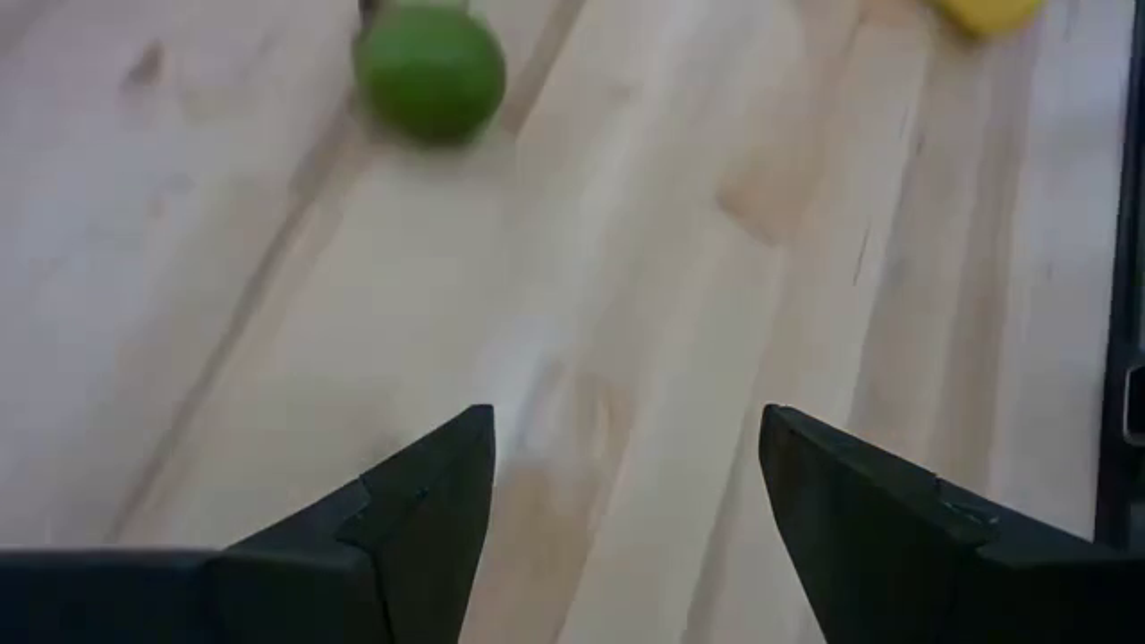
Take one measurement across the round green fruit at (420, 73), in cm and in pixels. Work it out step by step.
Real span ≈ 5.1 cm
Endpoints: (355, 73), (505, 73)
Span in pixels = 505 - 355 = 150 px
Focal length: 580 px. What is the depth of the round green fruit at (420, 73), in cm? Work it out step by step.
Depth = focal length × real span / span in pixels = 580 × 5.1 / 150 = 19.7 cm
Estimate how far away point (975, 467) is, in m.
0.260
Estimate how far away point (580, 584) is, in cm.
20.4
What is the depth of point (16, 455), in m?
0.169
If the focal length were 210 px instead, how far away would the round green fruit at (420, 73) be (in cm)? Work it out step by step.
Depth = focal length × real span / span in pixels = 210 × 5.1 / 150 = 7.1 cm
